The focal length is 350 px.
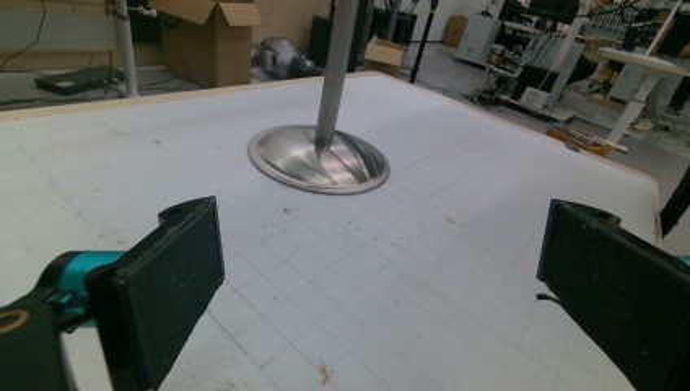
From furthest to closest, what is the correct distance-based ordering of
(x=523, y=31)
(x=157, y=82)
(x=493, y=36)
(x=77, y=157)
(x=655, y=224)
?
(x=493, y=36) → (x=523, y=31) → (x=157, y=82) → (x=655, y=224) → (x=77, y=157)

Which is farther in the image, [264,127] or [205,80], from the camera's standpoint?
[205,80]

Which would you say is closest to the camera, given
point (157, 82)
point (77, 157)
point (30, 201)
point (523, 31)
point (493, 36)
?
point (30, 201)

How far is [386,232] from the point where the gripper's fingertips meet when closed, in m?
0.180

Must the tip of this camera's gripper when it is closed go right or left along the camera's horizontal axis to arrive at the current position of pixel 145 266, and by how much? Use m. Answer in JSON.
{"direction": "left", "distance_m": 0.044}

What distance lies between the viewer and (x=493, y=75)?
11.969 ft

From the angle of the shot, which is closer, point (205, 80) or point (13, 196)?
point (13, 196)

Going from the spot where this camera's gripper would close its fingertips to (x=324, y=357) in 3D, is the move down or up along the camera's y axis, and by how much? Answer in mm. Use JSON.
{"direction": "down", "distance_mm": 78}

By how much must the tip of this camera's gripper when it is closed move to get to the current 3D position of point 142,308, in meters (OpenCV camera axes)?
(-0.044, 0.012, -0.053)

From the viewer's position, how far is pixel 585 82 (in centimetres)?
353.6

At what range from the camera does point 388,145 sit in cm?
44.8

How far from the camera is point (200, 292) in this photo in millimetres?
80

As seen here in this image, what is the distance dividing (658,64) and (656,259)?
130.51 inches

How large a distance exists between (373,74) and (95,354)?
726 mm

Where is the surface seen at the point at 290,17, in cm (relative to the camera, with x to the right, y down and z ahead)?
(-44.2, -143.6, 283.2)

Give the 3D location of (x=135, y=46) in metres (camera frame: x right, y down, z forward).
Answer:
(-1.267, -0.902, 2.119)

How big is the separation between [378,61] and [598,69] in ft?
8.037

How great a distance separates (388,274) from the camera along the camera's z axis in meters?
0.248

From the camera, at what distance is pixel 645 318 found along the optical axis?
0.214 feet

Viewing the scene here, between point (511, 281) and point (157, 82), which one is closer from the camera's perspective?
point (511, 281)

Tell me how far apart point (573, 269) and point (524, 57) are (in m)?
3.952

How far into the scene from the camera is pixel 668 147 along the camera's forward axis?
317.4 cm

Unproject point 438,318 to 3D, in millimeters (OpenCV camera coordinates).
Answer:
(59, 78, 223)

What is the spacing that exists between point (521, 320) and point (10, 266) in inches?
12.19

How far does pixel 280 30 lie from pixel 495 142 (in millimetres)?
2694

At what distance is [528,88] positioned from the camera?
3.136 m

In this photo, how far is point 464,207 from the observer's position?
0.352m
